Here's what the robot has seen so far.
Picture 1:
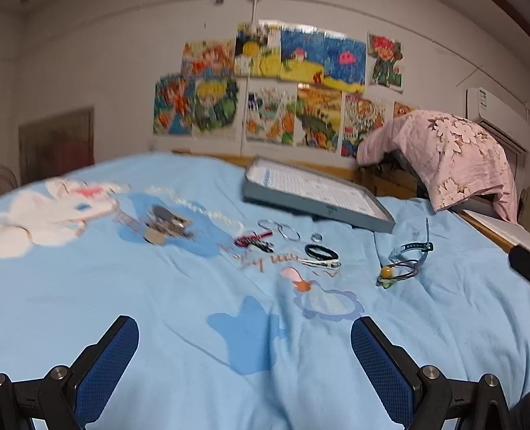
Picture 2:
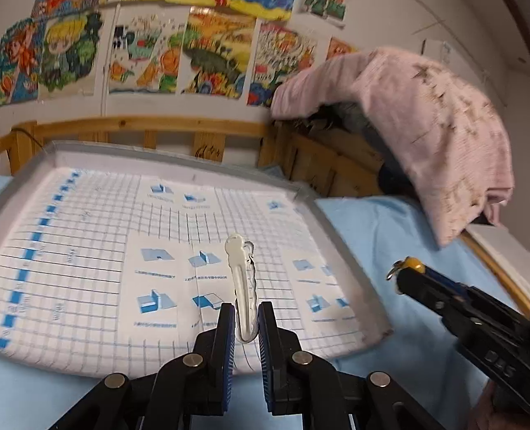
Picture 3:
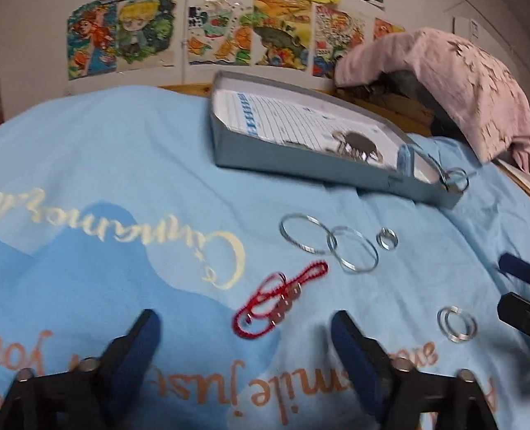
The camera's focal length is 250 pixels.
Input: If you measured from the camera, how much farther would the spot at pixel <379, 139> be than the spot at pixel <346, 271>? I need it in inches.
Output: Around 9.6 inches
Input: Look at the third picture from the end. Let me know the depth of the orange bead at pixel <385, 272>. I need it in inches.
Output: Around 13.1 inches
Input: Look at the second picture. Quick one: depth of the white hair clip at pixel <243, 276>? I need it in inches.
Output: Around 5.1 inches
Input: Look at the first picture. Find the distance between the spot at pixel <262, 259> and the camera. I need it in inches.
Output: Around 13.0 inches
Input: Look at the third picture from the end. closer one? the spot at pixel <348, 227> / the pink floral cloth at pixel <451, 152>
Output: The spot at pixel <348, 227>
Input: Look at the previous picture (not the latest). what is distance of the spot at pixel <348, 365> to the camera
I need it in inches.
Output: Around 7.2 inches
